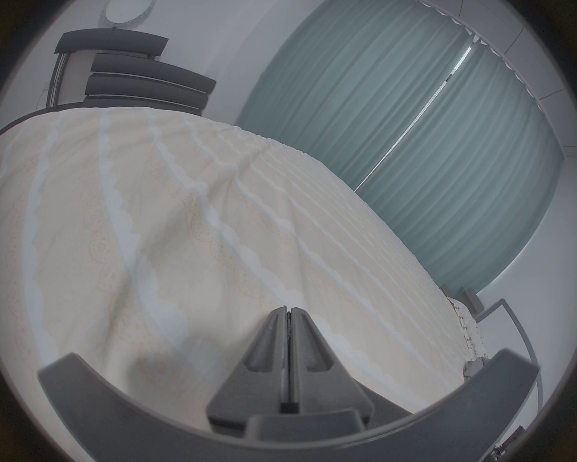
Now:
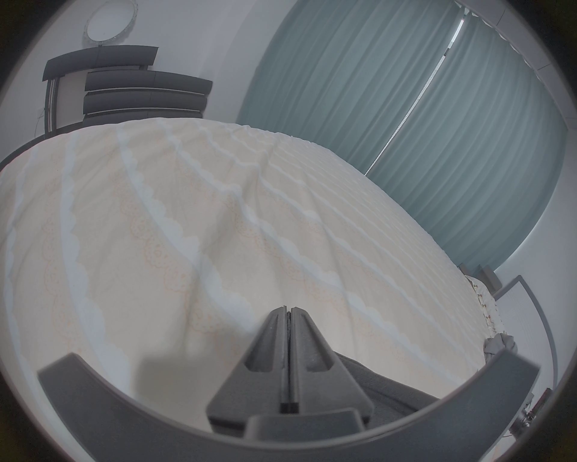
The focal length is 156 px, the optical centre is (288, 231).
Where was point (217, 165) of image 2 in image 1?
[192, 161]
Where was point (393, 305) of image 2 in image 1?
[366, 331]
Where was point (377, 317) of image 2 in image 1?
[345, 346]
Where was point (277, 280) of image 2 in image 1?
[224, 295]
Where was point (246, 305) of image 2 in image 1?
[181, 320]
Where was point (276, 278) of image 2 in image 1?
[224, 292]
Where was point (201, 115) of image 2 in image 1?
[199, 113]
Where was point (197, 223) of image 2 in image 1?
[149, 220]
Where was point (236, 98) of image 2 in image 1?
[237, 101]
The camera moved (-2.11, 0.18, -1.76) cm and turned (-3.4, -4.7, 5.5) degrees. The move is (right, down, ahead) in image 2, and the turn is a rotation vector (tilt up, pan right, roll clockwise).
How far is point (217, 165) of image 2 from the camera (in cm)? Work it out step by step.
Same point in image 1: (192, 161)
Lens distortion: too large to triangulate
Depth by eye ≈ 20.0 cm
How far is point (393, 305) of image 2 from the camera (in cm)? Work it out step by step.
Same point in image 1: (366, 331)
Lens distortion: too large to triangulate
Depth by eye ≈ 15.7 cm
